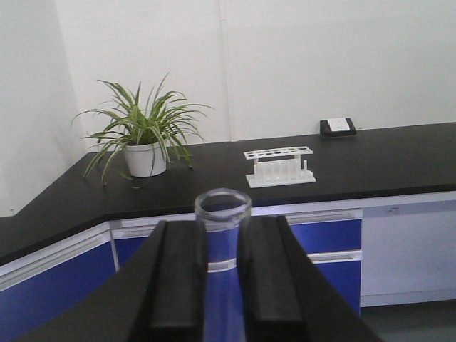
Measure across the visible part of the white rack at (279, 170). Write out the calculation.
Real size ≈ 12.3 cm
Opposite edges: (278, 148), (281, 185)
Size in the image = √((281 − 278)² + (185 − 148)²) = 37 px
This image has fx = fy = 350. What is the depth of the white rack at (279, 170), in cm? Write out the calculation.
Depth = focal length × real size / size in the image = 350 × 12.3 / 37 = 116.4 cm
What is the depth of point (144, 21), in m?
1.570
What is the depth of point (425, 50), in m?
1.649
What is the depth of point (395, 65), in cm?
166.5
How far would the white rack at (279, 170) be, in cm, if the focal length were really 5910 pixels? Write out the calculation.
Depth = focal length × real size / size in the image = 5910 × 12.3 / 37 = 1964.7 cm
